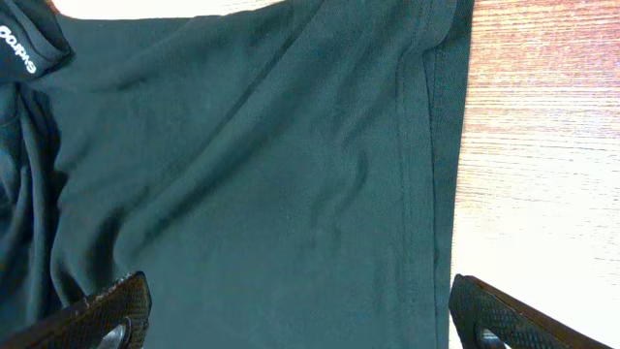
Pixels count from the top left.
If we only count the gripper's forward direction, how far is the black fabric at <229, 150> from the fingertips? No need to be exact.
15 centimeters along the approach axis.
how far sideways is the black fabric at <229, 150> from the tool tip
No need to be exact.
Probably 6 centimeters to the left.
